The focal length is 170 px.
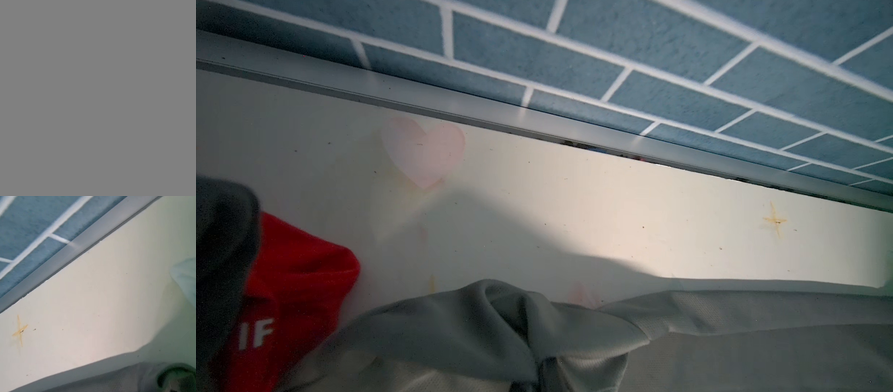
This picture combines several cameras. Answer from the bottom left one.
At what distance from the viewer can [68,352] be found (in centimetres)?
17.1

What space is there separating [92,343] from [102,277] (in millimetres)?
54

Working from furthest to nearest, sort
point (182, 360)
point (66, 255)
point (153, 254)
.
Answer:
point (66, 255) → point (153, 254) → point (182, 360)

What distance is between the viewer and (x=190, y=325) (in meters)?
0.09

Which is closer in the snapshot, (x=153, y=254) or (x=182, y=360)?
(x=182, y=360)

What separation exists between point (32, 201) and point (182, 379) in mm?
172

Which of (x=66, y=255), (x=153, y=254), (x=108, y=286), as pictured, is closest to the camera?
(x=153, y=254)

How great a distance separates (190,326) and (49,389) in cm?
15.2

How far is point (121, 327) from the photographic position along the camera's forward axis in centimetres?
13.2

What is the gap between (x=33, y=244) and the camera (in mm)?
218

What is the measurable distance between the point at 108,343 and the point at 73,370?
47 millimetres

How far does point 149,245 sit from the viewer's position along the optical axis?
121mm

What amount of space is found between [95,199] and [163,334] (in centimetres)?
13.0

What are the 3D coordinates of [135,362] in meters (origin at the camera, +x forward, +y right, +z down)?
(0.120, 0.027, 0.046)

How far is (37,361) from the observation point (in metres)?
0.20

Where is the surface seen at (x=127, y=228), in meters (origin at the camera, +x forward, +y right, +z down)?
(0.137, 0.024, -0.049)

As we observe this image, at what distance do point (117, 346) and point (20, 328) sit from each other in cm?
14.2

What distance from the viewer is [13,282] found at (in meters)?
0.29

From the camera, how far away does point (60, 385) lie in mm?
174

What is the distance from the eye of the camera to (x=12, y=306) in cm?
25.0

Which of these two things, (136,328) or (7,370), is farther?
(7,370)

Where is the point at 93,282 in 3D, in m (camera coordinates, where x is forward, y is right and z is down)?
(0.158, -0.002, -0.009)

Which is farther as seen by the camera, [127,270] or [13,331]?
[13,331]
